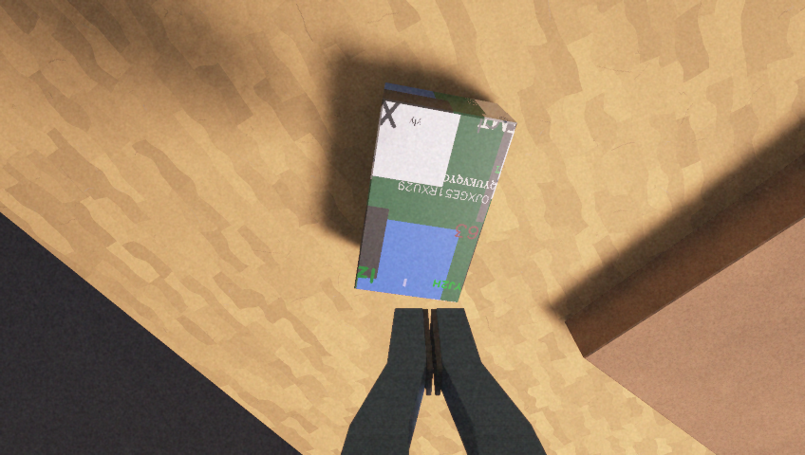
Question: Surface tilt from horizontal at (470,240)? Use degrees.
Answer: 0°.

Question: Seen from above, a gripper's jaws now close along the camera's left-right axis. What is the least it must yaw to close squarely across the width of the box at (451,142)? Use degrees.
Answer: 11°.

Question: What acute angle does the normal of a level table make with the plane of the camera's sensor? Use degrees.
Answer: 60°.

